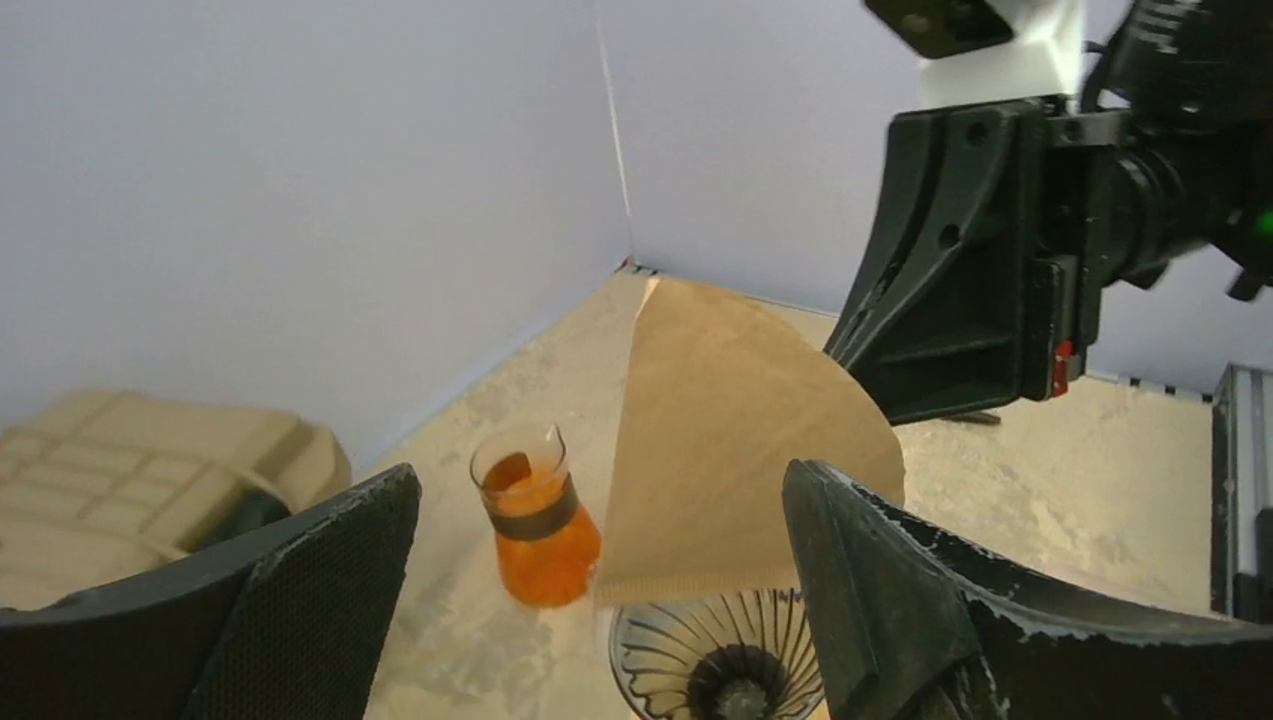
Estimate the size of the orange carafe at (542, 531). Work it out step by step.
True size ~ 14.7 cm
Edge pixels: (513, 428), (564, 604)
Apparent size = sqrt((564 - 513)**2 + (604 - 428)**2) = 183 px
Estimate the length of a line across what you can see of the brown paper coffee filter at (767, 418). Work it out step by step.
True size ~ 8.4 cm
Edge pixels: (742, 588), (782, 321)
Apparent size = sqrt((782 - 742)**2 + (588 - 321)**2) = 270 px
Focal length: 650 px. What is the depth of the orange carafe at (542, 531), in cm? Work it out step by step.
Distance = focal length * true size / apparent size = 650 * 14.7 / 183 = 52.2 cm
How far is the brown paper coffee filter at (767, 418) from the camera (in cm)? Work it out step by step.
Distance = focal length * true size / apparent size = 650 * 8.4 / 270 = 20.2 cm
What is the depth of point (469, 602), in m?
0.53
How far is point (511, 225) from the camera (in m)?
0.80
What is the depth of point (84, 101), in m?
0.45
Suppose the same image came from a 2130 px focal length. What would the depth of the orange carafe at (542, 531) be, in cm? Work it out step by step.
Distance = focal length * true size / apparent size = 2130 * 14.7 / 183 = 171.1 cm
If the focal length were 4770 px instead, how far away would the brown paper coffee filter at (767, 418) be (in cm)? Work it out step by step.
Distance = focal length * true size / apparent size = 4770 * 8.4 / 270 = 148.4 cm
